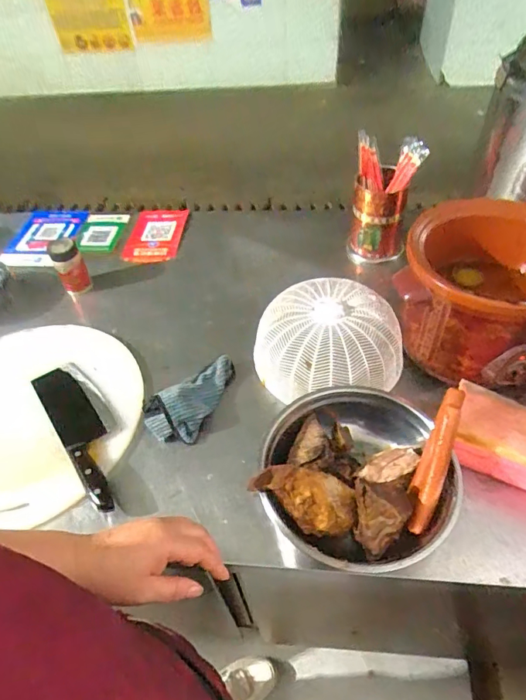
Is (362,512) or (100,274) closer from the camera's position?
(362,512)

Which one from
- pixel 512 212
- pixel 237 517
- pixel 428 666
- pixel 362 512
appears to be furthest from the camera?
pixel 428 666

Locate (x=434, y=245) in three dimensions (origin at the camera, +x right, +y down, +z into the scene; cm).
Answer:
(25.8, -15.8, 69.6)

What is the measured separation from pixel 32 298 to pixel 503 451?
0.911 meters

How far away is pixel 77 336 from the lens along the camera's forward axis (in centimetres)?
85.2

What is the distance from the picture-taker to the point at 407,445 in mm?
630

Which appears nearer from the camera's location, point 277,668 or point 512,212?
point 512,212

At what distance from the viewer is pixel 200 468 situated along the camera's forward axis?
66.6 cm

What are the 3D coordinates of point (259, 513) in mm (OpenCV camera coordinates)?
(-5, 220, 621)

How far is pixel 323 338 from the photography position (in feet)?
2.246

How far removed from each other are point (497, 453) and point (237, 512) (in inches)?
13.65

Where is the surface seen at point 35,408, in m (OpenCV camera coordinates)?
(-0.379, 0.097, 0.768)

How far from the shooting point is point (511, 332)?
0.591 metres

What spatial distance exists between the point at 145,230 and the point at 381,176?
546 millimetres

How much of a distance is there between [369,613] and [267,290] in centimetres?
67.0

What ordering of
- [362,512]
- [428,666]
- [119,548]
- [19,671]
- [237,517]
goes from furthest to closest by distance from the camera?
1. [428,666]
2. [237,517]
3. [362,512]
4. [119,548]
5. [19,671]

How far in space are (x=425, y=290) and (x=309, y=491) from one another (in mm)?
304

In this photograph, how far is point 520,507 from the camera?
610mm

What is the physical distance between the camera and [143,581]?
1.370 ft

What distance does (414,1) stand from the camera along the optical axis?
6.928 feet

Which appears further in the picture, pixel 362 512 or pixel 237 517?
pixel 237 517

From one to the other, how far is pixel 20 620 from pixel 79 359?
66.4 cm

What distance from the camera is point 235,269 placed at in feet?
3.467
